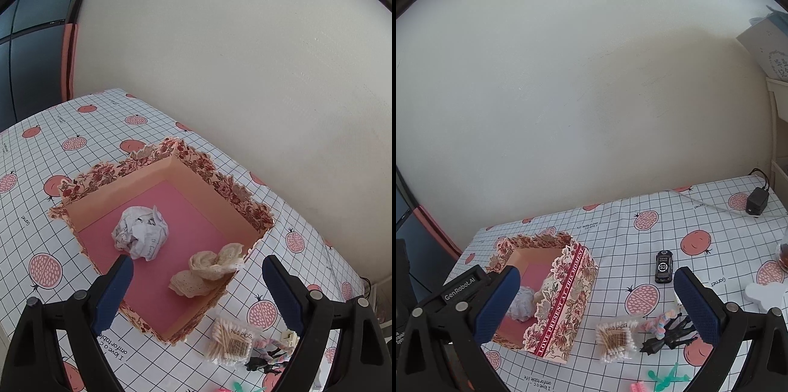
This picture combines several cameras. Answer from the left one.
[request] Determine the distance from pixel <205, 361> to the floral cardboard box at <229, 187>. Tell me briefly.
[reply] Looks like 11.5 inches.
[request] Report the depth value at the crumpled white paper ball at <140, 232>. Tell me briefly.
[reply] 9.5 inches from the camera.
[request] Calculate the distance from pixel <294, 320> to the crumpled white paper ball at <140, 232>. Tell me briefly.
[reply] They're about 8.6 inches apart.
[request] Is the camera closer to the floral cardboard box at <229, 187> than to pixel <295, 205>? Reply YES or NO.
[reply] YES
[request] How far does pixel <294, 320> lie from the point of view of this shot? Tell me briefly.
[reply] Pixel <294, 320> sits about 2.3 inches away.
